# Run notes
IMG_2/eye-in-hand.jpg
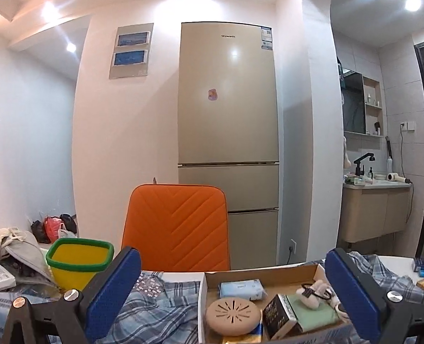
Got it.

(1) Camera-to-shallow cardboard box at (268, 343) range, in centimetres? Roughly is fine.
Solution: The camera is 21 centimeters from the shallow cardboard box at (268, 343).
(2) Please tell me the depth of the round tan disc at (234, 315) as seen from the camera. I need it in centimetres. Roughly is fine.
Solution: 27 centimeters.
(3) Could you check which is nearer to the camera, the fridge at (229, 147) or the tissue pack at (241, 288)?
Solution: Closer: the tissue pack
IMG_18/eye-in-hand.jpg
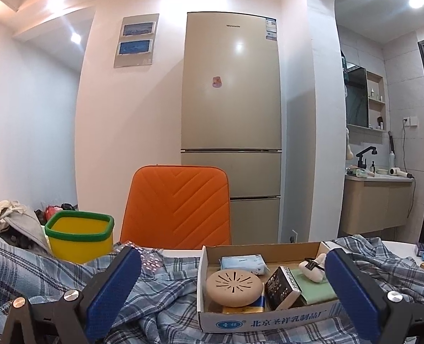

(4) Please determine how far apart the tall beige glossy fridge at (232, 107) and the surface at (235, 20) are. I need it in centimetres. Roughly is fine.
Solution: ~54 centimeters
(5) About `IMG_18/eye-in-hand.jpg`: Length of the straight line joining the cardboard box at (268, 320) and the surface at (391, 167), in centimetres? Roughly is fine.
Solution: That's roughly 203 centimeters.
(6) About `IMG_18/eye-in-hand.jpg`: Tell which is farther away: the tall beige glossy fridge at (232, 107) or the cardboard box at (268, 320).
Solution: The tall beige glossy fridge is more distant.
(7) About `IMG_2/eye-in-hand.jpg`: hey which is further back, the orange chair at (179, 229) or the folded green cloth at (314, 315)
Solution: The orange chair sits farther back.
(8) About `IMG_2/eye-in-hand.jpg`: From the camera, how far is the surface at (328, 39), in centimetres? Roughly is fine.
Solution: Its depth is about 115 centimeters.
